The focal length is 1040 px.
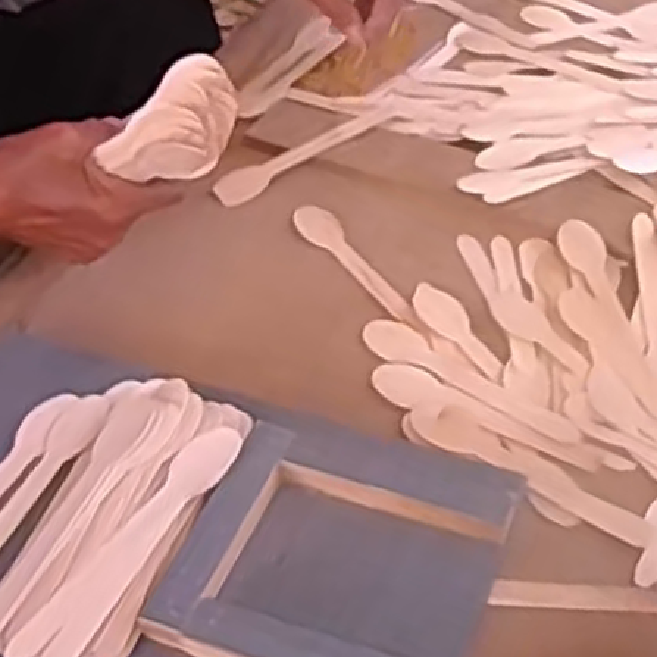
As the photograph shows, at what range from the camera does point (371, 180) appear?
0.756 metres

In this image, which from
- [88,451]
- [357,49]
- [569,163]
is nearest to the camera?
[88,451]

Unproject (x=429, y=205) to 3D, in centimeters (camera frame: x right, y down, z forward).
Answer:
(7.2, -8.6, 72.9)

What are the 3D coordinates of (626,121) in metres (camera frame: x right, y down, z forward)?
(0.222, -0.154, 0.762)

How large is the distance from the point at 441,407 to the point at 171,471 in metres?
0.163

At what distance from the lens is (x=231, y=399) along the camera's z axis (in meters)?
0.592

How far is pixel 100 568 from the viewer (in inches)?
20.24

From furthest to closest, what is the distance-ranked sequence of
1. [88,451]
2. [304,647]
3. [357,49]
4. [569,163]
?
1. [357,49]
2. [569,163]
3. [88,451]
4. [304,647]

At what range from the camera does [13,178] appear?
0.635 meters

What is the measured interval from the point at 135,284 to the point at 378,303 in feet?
0.527

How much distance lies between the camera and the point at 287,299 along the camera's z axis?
687mm

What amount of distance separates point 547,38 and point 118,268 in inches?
15.87

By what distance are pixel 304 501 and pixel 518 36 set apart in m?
0.489

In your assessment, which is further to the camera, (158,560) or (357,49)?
(357,49)

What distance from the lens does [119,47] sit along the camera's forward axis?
965mm

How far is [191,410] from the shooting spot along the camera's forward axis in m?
0.578

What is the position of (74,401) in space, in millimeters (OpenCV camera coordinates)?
(-143, 43, 614)

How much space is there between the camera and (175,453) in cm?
55.7

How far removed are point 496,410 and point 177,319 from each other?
0.695 ft

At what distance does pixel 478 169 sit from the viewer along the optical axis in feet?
2.425

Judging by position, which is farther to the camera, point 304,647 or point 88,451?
point 88,451

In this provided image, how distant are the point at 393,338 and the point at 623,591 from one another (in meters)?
0.214

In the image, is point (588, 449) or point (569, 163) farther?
point (569, 163)
